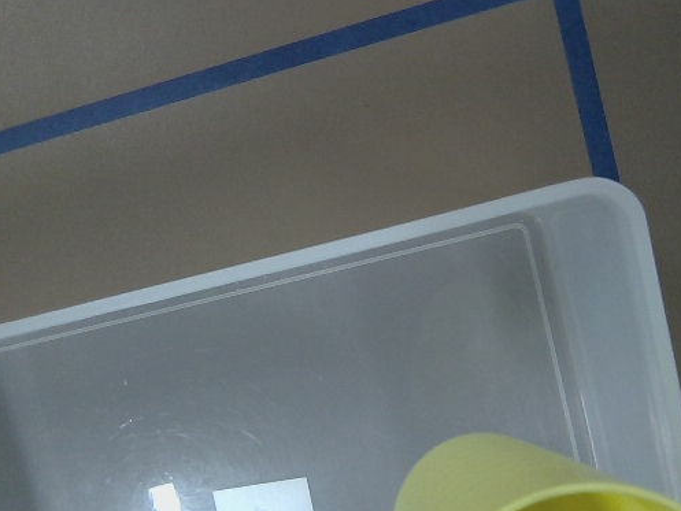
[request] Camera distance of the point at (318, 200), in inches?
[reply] Approximately 10.9 in.
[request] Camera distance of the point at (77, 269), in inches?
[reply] Approximately 11.5 in.
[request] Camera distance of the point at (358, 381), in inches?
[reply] Approximately 11.0 in.
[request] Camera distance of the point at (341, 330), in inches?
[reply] Approximately 11.0 in.
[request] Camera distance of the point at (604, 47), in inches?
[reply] Approximately 10.1 in.
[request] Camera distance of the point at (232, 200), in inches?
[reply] Approximately 11.1 in.
